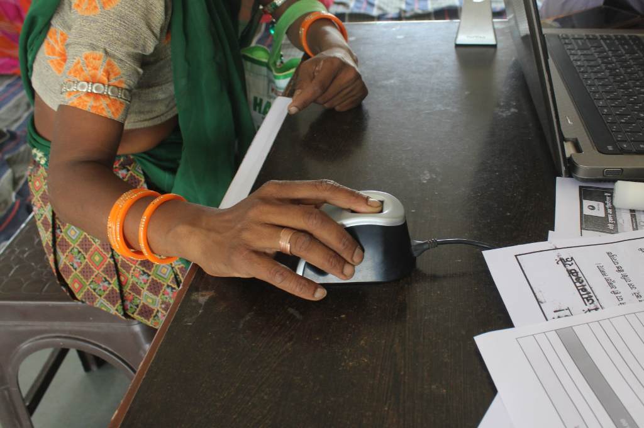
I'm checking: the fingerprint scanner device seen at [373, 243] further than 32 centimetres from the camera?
Yes.
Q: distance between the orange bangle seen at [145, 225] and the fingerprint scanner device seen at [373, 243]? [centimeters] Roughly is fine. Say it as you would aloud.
Twenty-one centimetres.
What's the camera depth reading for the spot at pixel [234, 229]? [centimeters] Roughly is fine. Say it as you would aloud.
Seventy centimetres.
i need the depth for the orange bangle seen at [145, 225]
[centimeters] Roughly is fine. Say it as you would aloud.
Seventy-five centimetres.
